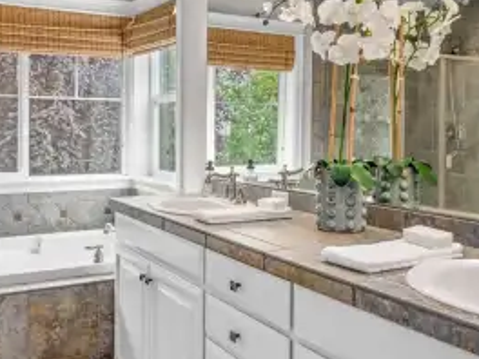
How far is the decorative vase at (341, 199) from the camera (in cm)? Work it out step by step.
Opposite edges: (328, 170), (328, 232)
True span ≈ 20.3 cm
Apparent span = 232 - 170 = 62 px
Focal length ≈ 570 px
Distance = focal length * true span / apparent span = 570 * 20.3 / 62 = 186.6 cm
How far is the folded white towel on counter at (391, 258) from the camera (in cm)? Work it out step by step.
Opposite edges: (322, 261), (462, 246)
True span ≈ 35.0 cm
Apparent span = sqrt((462 - 322)^2 + (261 - 246)^2) = 141 px
Distance = focal length * true span / apparent span = 570 * 35.0 / 141 = 141.5 cm
